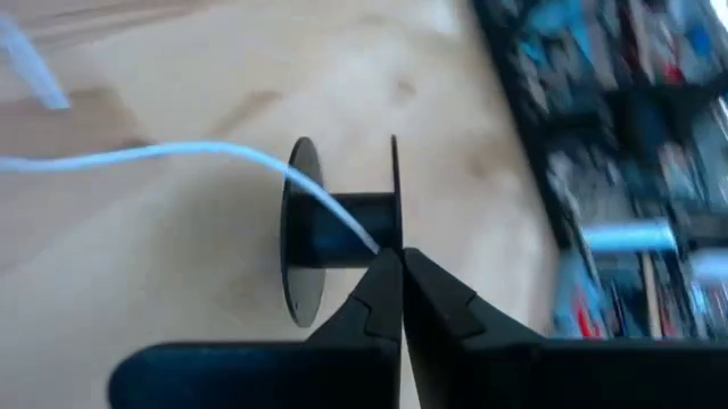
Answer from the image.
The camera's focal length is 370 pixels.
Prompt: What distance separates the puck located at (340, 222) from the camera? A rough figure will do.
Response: Around 0.12 meters.

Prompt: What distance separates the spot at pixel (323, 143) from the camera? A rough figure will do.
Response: Around 0.19 meters.

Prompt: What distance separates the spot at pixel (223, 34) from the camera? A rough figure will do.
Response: Around 0.15 meters.

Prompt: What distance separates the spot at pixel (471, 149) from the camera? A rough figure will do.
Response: Around 0.34 meters.

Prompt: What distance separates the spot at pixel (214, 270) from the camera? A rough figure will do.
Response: Around 0.13 meters.

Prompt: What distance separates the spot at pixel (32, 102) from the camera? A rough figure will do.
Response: Around 0.10 meters.

